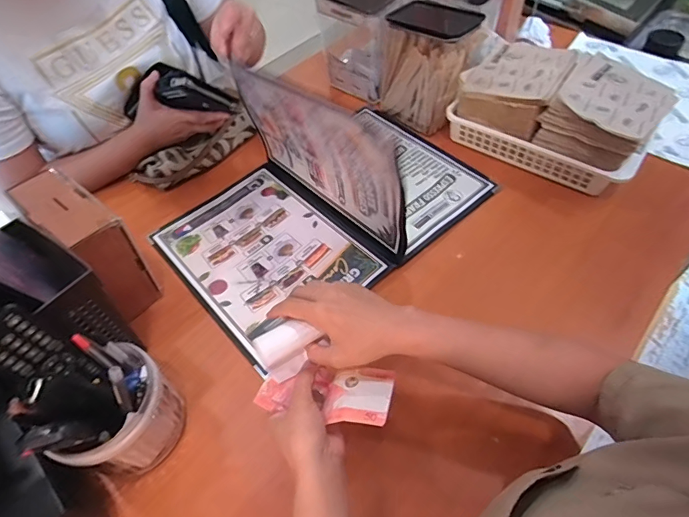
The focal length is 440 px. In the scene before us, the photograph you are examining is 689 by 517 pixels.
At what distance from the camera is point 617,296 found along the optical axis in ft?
2.09

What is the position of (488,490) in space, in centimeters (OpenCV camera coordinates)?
(15.0, 24.1, 45.6)

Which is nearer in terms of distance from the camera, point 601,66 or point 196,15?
point 601,66

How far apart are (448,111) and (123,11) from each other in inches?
21.01

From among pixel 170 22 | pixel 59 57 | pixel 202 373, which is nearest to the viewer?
pixel 202 373

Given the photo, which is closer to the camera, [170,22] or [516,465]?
[516,465]

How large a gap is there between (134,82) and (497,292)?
63.9 centimetres

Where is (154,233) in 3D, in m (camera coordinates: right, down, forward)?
(-0.297, -0.039, 0.686)

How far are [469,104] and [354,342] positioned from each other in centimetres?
49.3

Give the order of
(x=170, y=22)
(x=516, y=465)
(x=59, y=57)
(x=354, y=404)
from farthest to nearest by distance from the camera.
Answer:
(x=170, y=22) → (x=59, y=57) → (x=516, y=465) → (x=354, y=404)

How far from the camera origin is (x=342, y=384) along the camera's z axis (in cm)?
43.8

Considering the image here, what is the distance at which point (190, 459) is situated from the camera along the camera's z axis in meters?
0.48

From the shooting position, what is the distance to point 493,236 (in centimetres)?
65.3

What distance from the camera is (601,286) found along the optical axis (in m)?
0.64

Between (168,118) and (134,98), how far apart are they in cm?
6.7

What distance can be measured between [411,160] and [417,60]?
0.518 ft

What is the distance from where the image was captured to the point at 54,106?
2.084 feet

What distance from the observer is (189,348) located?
1.838 ft

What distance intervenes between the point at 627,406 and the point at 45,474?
500 millimetres

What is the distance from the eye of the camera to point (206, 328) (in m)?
0.58

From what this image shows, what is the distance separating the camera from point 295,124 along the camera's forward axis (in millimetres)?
575

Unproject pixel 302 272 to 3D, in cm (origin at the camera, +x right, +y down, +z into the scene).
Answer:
(-6.0, 2.0, 62.4)
